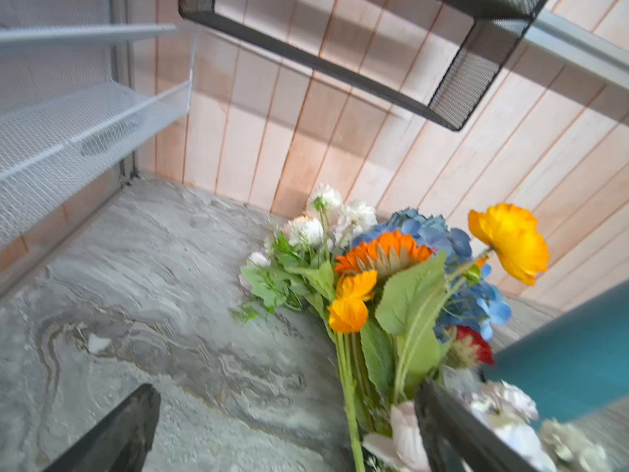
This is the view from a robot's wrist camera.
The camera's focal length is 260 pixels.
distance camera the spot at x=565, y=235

0.607 metres

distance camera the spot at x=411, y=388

0.266 metres

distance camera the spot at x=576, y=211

0.577 metres

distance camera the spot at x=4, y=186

0.154 metres

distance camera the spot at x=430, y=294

0.267 metres

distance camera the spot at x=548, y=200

0.563 metres

